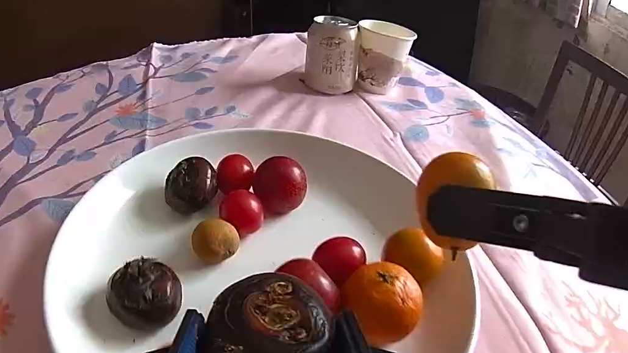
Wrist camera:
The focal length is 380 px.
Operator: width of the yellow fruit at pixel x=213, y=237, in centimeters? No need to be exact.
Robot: 3 centimeters.
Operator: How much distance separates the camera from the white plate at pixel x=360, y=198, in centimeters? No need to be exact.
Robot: 28 centimeters.
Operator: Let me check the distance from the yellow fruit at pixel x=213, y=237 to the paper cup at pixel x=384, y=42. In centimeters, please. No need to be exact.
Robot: 33 centimeters.
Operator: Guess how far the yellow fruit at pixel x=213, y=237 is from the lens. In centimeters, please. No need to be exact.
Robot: 23 centimeters.
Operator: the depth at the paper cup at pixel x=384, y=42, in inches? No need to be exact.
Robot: 16 inches.
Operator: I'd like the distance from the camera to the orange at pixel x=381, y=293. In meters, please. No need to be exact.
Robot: 0.18 meters.
